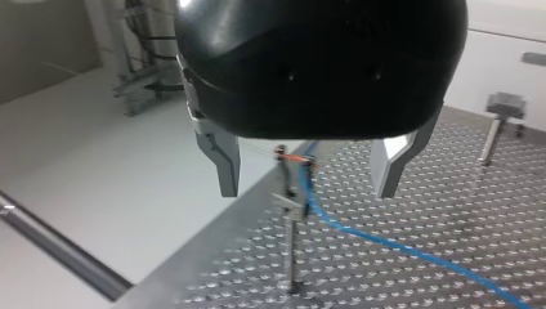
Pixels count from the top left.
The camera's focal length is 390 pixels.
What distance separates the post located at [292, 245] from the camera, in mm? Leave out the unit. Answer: 366
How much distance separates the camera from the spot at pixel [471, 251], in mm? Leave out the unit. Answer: 446
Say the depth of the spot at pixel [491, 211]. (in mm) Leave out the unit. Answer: 500
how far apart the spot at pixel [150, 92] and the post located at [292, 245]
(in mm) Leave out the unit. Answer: 2023
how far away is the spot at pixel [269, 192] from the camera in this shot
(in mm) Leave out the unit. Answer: 526
